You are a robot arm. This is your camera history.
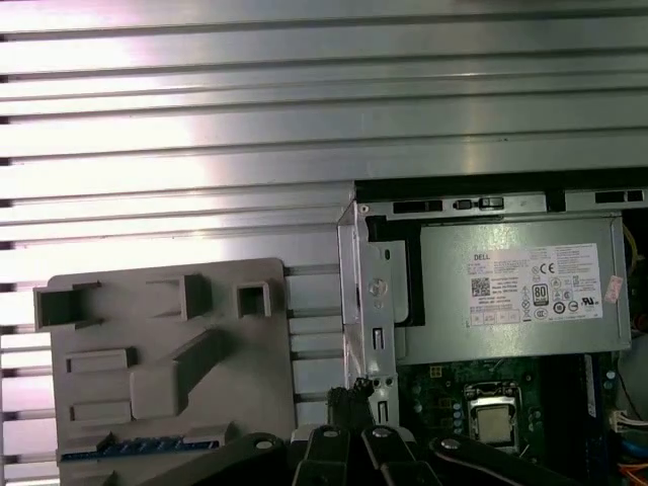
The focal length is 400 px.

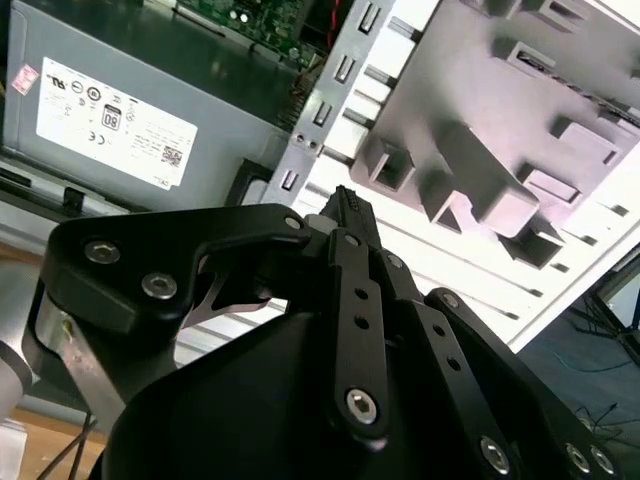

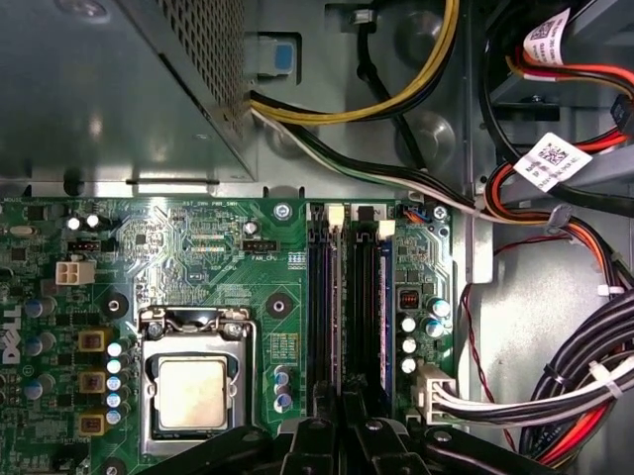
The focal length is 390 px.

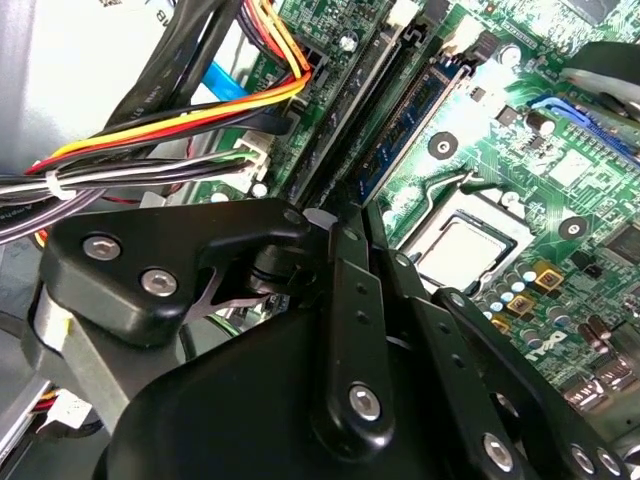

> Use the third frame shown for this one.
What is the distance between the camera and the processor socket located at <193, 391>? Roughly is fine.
Maybe 173 mm.
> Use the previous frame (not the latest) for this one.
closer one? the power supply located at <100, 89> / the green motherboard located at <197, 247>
The nearer one is the power supply.
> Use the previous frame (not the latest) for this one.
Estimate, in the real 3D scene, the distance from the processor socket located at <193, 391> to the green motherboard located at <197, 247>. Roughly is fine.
~64 mm
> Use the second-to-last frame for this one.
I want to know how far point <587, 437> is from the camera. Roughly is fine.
Its depth is about 129 mm.
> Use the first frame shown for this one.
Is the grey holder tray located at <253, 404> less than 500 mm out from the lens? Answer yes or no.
Yes
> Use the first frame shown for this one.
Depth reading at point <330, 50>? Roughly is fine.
The depth is 385 mm.
